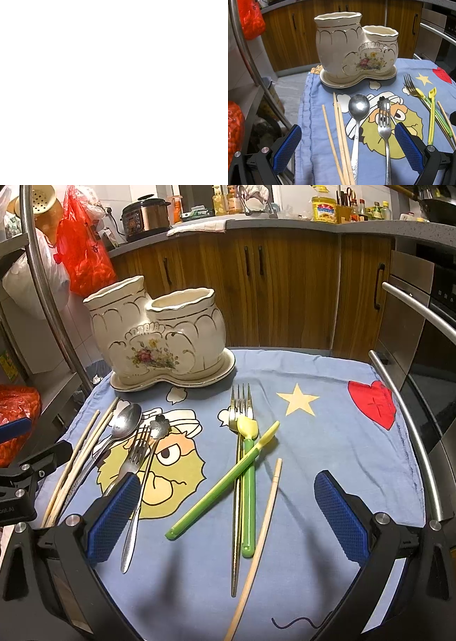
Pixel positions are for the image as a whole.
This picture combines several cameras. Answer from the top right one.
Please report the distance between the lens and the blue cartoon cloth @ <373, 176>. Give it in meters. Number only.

0.126

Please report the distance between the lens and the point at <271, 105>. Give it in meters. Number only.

0.454

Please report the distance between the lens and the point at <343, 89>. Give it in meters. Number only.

0.252

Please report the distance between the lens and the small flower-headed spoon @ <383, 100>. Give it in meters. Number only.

0.217

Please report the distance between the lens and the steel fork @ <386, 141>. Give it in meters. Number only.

0.163

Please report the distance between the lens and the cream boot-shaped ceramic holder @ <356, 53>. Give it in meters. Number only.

0.190

